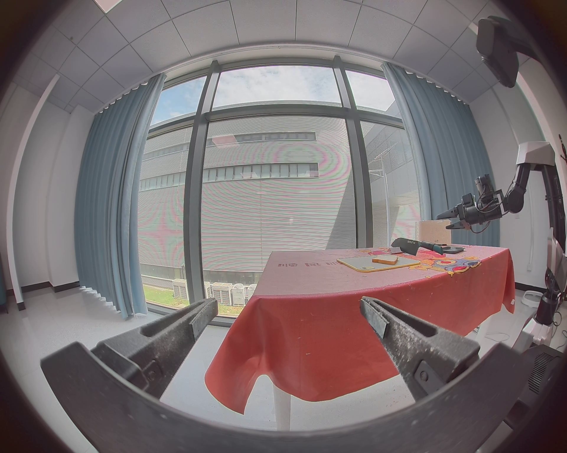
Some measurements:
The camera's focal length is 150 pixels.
How long would a straight line from the point at column 265, row 142 to the point at column 388, row 208 be in centimeters?
120.8 cm.
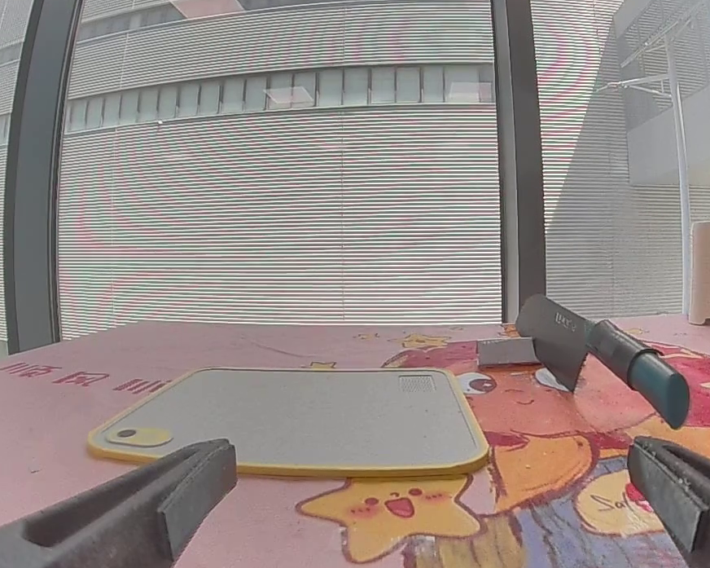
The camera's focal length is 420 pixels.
How long would a straight line from the point at column 37, row 229 to the point at column 309, row 80 be in centimeters?
90.5 cm.
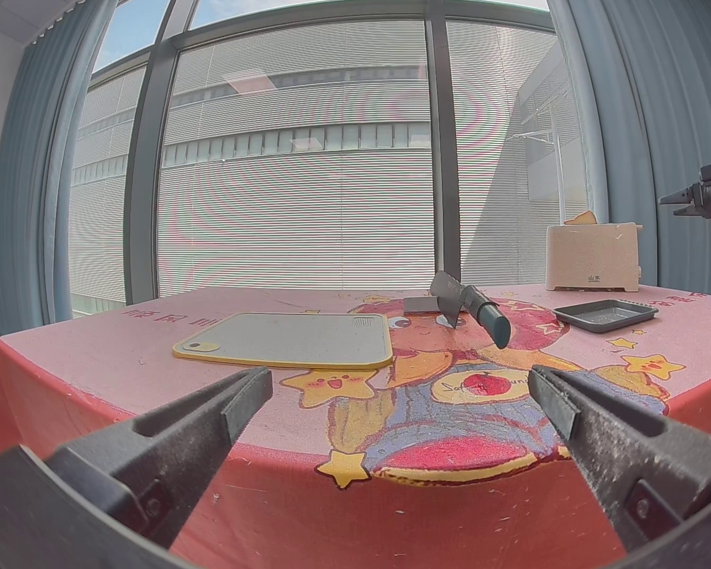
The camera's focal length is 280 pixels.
How long would a straight line from the point at column 155, row 117 to the point at column 403, row 349 be in centimeters?
153.3 cm.
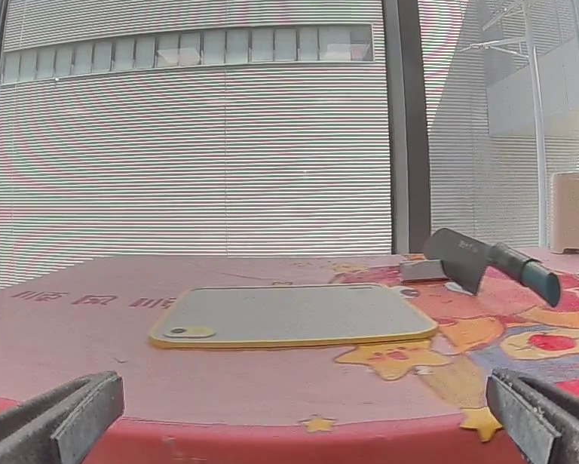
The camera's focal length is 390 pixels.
How long would a straight line from the point at column 419, row 273 to the point at column 154, row 399 be in centimeters?
38.6 cm.
